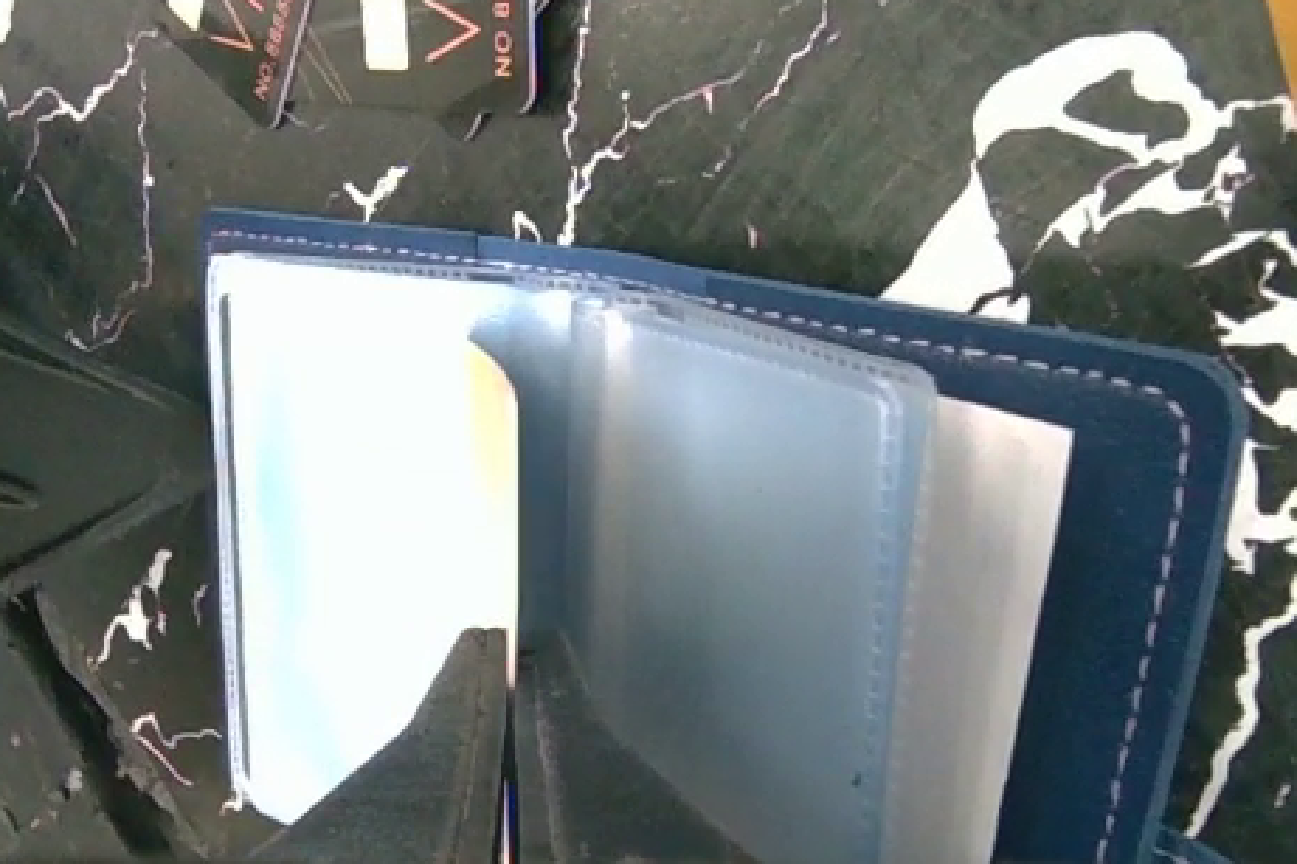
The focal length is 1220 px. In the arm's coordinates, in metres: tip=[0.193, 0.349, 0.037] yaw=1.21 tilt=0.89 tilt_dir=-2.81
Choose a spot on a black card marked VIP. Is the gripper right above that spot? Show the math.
Black card marked VIP: at (423, 15)
Where the gripper would land: (620, 600)
Error right in the image ≈ -0.028 m
Error up in the image ≈ 0.077 m
Image right, in the arm's axes = (cos(yaw), sin(yaw)) = (cos(1.21), sin(1.21)) = (0.353, 0.936)
Image up, in the arm's axes = (-sin(yaw), cos(yaw)) = (-0.936, 0.353)
Move = error right × image right + error up × image up = -0.028 × (0.353, 0.936) + 0.077 × (-0.936, 0.353) = (-0.082, 0.001) m
New position = tip + move = (0.193, 0.349) + (-0.082, 0.001) = (0.111, 0.350) m
Distance to move = √((-0.082)² + 0.001²) = 0.082 m
Lined up (within 0.02 m)? 0.082 ≥ 0.02, so no
